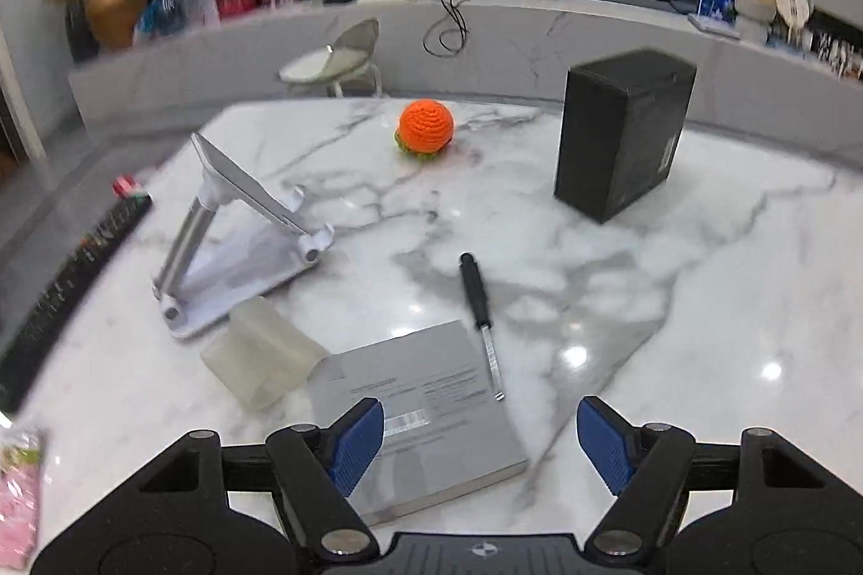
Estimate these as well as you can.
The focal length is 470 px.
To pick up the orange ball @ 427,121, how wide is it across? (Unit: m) 0.044m
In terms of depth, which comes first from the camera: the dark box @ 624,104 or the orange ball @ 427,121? the dark box
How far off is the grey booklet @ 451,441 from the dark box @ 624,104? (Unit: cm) 21.0cm
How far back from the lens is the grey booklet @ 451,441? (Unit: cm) 19.6cm
